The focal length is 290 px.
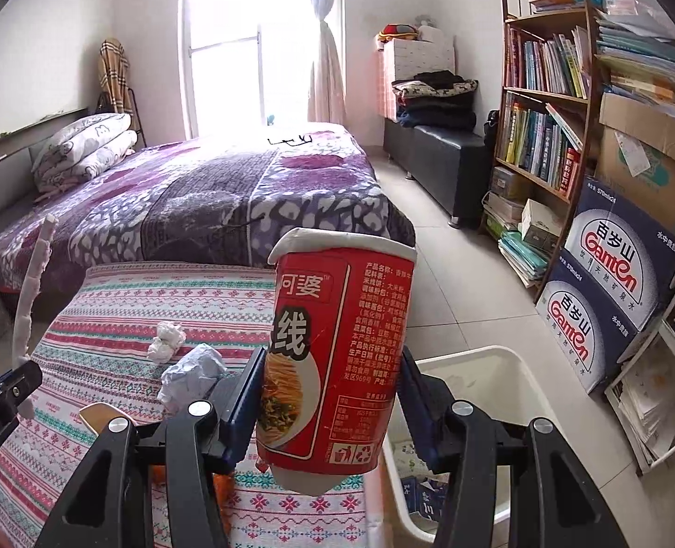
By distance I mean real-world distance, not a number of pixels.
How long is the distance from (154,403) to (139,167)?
4.117ft

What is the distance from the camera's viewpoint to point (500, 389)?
351 millimetres

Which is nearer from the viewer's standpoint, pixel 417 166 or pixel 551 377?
pixel 551 377

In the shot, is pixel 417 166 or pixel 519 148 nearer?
pixel 519 148

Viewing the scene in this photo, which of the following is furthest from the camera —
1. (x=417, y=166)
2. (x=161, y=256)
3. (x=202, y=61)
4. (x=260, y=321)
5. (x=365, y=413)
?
(x=202, y=61)

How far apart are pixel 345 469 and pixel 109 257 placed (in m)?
0.706

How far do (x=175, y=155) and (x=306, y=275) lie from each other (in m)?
1.430

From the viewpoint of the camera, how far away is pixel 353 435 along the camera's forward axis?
85 mm

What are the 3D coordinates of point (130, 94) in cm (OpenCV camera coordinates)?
(-186.9, -166.7, 171.4)

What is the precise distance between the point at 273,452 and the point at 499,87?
173.7 cm

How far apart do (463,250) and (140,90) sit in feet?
9.529

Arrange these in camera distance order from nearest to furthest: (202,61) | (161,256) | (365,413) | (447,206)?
(365,413) < (161,256) < (447,206) < (202,61)

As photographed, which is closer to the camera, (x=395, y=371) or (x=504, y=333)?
(x=395, y=371)

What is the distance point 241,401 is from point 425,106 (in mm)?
1800

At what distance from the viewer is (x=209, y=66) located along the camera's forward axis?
1864 millimetres

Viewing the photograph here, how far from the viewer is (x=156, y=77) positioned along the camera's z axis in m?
1.741

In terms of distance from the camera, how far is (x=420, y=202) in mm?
1454

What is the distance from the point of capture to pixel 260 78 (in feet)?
6.491

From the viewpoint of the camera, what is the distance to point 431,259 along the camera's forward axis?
1008mm

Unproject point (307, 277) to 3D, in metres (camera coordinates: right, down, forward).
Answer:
(-0.010, 0.001, 0.095)

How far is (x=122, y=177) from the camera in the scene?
947mm

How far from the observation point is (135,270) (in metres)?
0.489

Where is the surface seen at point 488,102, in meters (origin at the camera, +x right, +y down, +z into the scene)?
(0.866, -0.987, 1.263)
